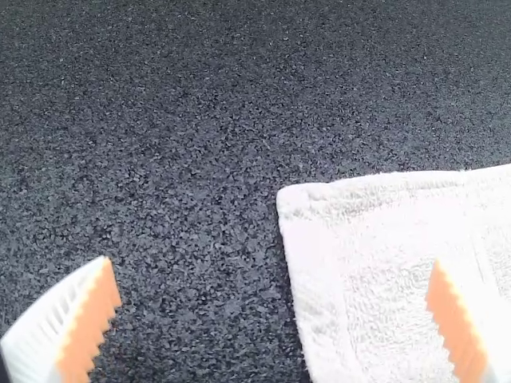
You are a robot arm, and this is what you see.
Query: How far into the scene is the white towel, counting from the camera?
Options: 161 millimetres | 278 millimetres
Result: 161 millimetres
